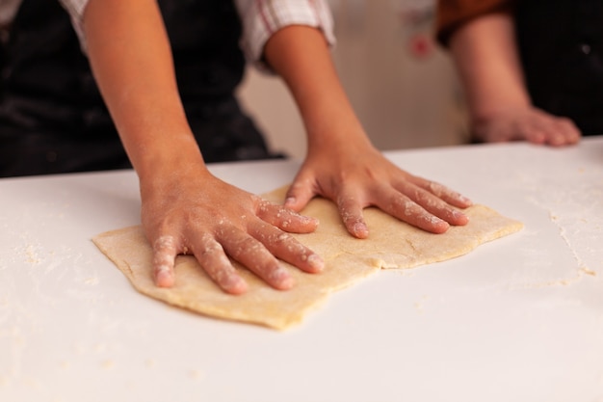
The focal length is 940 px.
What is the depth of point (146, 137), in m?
0.94
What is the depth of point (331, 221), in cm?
92.0
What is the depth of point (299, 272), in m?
0.82
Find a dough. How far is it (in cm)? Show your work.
Location: (306, 286)
Edge pixels: (133, 283), (520, 226)
Size in the image = sqrt((520 - 133)**2 + (283 - 226)**2) = 391 px
Real size ~ 35.0 cm
Depth = focal length * real size / size in the image = 940 * 35.0 / 391 = 84.1 cm
